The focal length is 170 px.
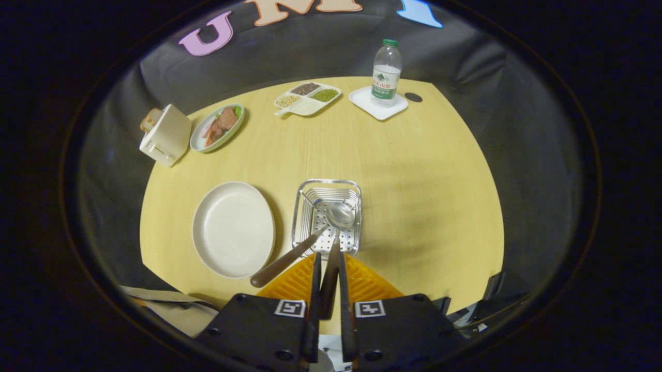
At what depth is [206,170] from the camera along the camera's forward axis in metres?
0.361

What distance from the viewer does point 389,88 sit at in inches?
11.37

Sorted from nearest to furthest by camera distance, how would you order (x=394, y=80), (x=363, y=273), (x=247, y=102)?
1. (x=363, y=273)
2. (x=394, y=80)
3. (x=247, y=102)

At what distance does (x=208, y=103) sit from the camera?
0.552 m

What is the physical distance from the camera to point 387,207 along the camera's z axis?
0.945 feet

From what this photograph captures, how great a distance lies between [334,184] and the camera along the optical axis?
0.312 meters

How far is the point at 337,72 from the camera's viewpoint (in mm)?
483

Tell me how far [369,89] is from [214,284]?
2.281 ft

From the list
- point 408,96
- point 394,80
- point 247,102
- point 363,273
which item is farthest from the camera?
point 247,102

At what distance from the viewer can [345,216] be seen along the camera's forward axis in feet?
0.923

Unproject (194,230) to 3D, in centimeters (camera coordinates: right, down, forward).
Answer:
(-30.1, 9.2, 26.5)

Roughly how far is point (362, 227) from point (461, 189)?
0.751 ft

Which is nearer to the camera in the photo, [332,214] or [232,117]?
[332,214]

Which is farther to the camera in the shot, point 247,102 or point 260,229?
point 247,102

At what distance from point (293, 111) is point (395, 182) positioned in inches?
12.29

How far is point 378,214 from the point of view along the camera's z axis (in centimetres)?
28.7

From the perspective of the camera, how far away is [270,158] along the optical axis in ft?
1.134

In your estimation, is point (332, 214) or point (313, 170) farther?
point (313, 170)

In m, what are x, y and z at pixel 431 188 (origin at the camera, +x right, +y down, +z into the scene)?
(0.188, -0.009, 0.289)

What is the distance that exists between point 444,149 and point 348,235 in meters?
0.299

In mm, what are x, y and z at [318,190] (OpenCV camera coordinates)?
(-25, -4, 281)

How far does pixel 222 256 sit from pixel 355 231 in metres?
0.272

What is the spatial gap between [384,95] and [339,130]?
0.480 feet
